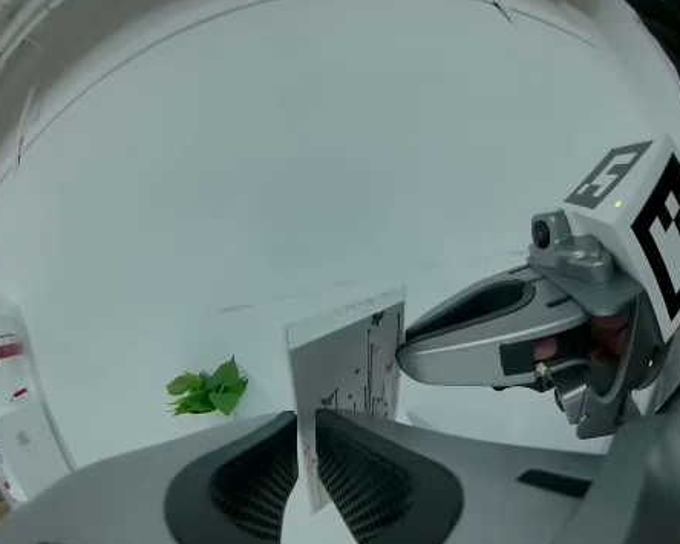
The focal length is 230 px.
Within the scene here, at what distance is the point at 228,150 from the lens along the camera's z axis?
1.668 feet

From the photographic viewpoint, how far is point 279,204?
1.664 feet

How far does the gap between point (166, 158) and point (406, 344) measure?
2.334 ft

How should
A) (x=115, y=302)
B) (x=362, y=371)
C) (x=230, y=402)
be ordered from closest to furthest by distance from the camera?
1. (x=362, y=371)
2. (x=230, y=402)
3. (x=115, y=302)

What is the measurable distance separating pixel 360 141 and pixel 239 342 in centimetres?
55.2

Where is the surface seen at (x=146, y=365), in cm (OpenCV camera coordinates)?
(-51.2, 24.2, 45.1)

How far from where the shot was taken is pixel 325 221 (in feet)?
1.679

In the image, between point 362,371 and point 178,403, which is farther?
point 178,403

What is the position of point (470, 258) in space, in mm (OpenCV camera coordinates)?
(311, -37, 533)

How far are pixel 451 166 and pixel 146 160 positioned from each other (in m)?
0.807

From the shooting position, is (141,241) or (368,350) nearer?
(368,350)

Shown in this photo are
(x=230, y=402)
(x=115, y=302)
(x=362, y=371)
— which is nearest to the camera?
(x=362, y=371)

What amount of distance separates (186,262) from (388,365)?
0.531 metres

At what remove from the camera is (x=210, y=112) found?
0.513 meters

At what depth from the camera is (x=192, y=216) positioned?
0.490 meters

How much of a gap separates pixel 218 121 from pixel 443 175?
22.89 inches

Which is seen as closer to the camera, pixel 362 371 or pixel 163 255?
pixel 362 371

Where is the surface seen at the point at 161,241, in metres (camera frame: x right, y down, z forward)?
(-0.443, -0.091, 0.480)

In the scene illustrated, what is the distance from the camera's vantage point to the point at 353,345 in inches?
4.85

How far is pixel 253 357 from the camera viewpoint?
47.7 cm

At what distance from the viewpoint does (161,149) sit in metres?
0.497

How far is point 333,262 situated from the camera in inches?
19.92

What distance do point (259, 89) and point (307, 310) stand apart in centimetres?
59.7
